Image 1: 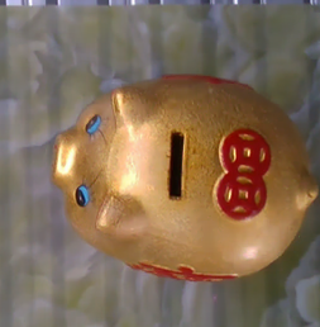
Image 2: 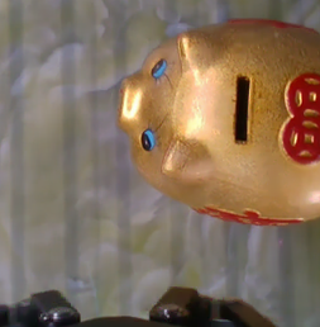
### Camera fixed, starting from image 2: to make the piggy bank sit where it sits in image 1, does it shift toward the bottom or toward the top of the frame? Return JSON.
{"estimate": "toward the bottom"}

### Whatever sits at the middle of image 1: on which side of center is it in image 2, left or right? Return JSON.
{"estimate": "right"}

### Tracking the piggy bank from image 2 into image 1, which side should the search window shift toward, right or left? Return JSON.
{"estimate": "left"}

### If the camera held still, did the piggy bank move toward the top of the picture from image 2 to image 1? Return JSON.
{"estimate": "no"}

